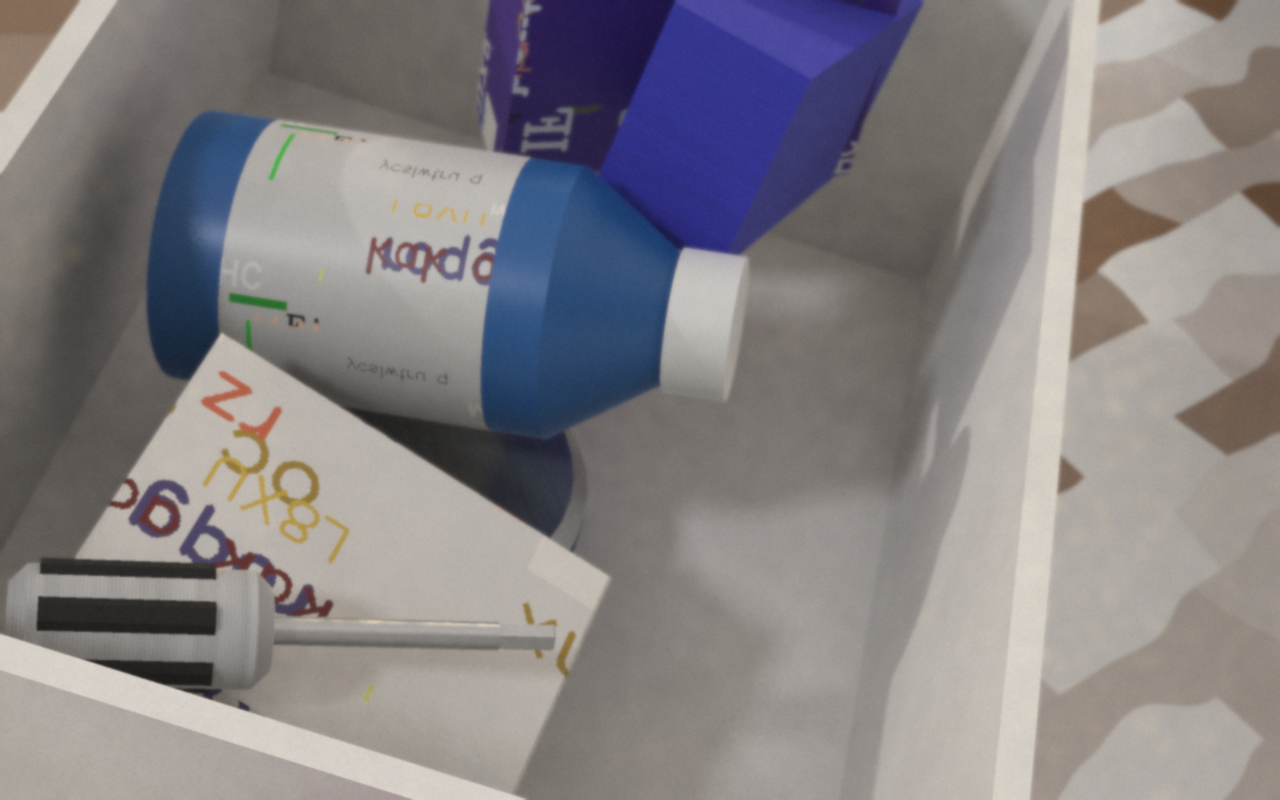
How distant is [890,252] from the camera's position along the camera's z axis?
24.27 inches

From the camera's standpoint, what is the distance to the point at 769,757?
1.626 feet

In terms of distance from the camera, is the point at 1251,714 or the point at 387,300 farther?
the point at 1251,714

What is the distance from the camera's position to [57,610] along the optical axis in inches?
14.62

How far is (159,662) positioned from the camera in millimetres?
377

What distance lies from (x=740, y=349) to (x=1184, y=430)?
125 mm

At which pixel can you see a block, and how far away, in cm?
(747,113), 46.2 cm

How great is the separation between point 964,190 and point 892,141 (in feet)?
0.079

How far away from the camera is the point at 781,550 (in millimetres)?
539

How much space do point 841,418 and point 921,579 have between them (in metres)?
0.105

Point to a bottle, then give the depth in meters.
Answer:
[430,278], 0.441 meters

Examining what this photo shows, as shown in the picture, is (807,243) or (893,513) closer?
(893,513)

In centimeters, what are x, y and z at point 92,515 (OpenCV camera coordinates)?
(-12.0, 2.5, 49.7)

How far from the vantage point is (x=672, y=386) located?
1.503 feet

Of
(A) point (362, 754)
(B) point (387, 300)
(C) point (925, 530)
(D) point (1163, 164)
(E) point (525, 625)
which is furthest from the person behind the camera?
(D) point (1163, 164)

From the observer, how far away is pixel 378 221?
1.457 ft

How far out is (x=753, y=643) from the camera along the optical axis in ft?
1.696

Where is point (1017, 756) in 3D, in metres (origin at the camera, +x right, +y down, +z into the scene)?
(0.060, 0.056, 0.359)

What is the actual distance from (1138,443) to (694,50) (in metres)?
0.202
